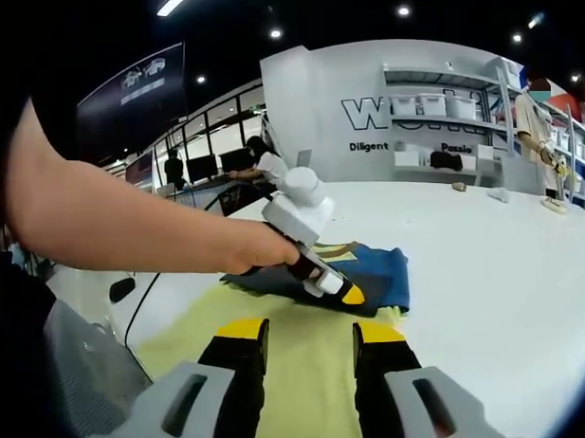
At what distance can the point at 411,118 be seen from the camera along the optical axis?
1564 mm

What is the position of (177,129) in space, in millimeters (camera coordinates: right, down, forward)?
(-3207, -2526, 4516)

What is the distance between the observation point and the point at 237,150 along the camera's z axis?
11.638 feet

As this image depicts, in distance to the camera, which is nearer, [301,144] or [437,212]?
[437,212]

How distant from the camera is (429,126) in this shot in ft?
6.36

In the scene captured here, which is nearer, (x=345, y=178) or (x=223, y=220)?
(x=223, y=220)

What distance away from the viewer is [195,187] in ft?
8.39

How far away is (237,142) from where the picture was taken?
386.7 centimetres

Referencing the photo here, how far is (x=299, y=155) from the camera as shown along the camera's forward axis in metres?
2.47

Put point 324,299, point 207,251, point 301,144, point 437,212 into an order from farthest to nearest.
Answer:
point 301,144 > point 437,212 > point 324,299 > point 207,251

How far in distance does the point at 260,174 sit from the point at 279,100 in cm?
119.5

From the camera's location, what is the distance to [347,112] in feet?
7.79

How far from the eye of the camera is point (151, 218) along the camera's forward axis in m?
0.14

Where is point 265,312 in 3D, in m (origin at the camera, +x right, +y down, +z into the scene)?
(-0.043, 0.144, 0.286)

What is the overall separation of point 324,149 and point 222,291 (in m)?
2.66

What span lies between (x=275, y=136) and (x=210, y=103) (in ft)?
8.14

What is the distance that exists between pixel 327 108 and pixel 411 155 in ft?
4.41

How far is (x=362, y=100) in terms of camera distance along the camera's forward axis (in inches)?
87.30

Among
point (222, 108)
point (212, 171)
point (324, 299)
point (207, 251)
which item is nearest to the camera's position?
point (207, 251)

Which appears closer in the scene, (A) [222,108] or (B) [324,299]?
(B) [324,299]

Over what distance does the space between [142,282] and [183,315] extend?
248 mm

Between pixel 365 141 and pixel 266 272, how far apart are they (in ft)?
8.39

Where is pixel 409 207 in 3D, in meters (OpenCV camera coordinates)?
(0.398, -0.046, 0.606)
